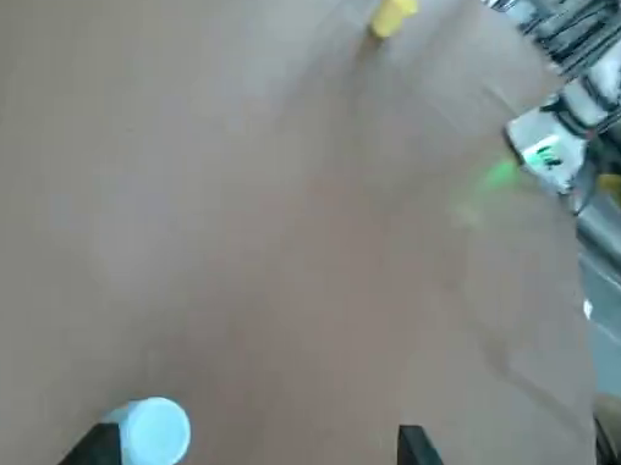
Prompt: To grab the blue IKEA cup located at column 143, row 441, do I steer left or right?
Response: left

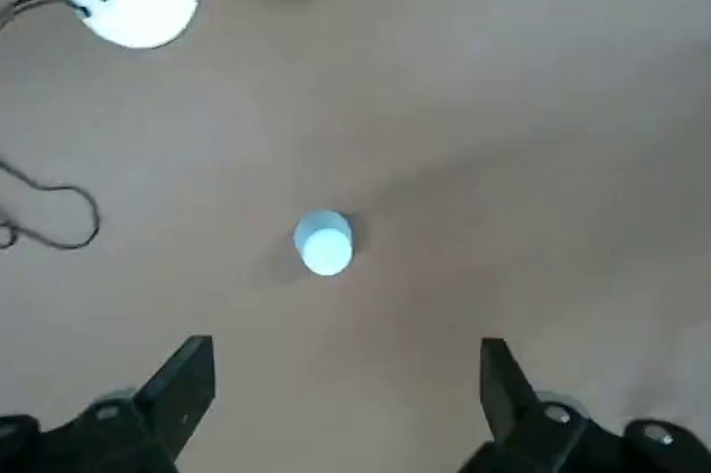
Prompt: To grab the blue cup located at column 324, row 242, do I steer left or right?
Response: left

